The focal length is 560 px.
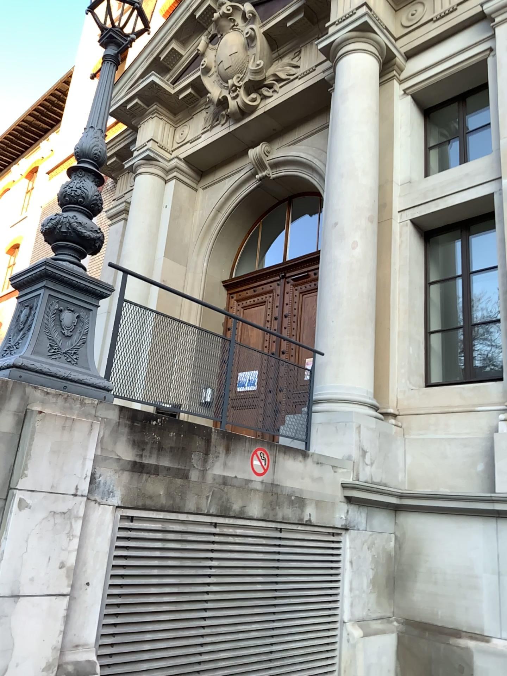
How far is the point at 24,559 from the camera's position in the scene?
2.61m

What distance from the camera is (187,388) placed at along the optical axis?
4.20 metres

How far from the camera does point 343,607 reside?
4.45m

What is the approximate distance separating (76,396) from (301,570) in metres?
2.25

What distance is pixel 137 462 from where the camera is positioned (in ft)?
10.6

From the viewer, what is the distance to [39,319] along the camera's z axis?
326cm

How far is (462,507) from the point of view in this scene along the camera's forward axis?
471cm

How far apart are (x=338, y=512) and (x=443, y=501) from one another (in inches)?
38.0

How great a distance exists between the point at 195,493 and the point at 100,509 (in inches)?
27.4

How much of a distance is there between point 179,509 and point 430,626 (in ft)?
8.49

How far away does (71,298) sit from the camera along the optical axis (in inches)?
132

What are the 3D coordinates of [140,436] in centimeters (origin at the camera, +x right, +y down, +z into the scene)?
(-65, 61, 326)

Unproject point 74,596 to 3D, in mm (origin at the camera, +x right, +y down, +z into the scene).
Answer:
(-896, 1334, 2816)

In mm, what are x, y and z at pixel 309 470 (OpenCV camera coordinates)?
(438, 1080, 4355)

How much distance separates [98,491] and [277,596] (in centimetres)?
171

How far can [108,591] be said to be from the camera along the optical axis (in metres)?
2.99

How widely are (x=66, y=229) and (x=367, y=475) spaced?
10.7ft

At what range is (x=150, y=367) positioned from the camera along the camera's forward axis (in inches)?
154
